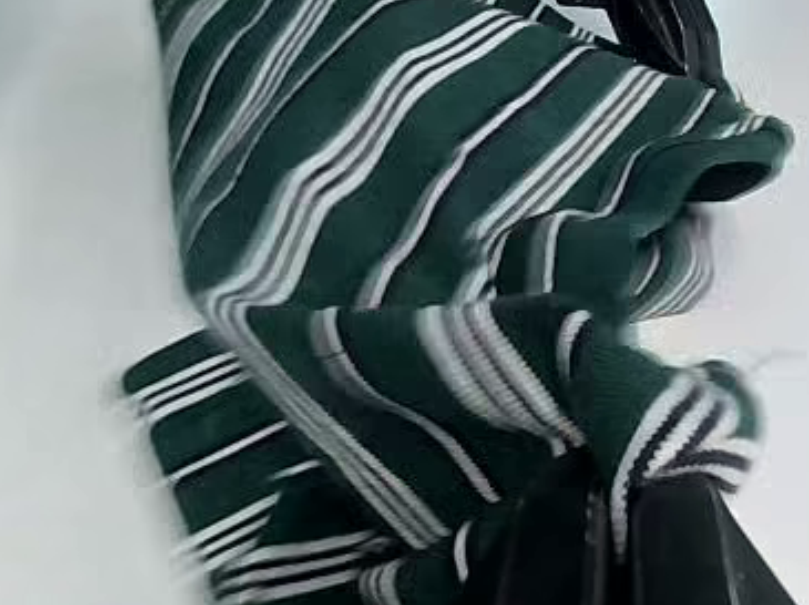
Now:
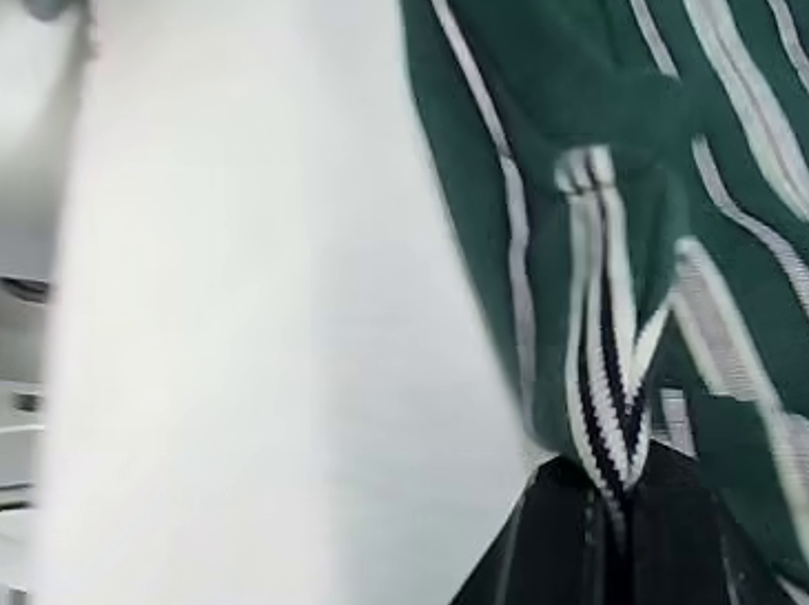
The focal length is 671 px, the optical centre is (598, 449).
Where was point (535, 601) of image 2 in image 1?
on the gripper
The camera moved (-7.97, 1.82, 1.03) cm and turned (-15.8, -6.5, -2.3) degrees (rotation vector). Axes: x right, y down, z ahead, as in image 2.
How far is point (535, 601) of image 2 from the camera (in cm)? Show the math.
In image 1: it moves with the camera, so can't triangulate
Estimated depth: about 6.3 cm
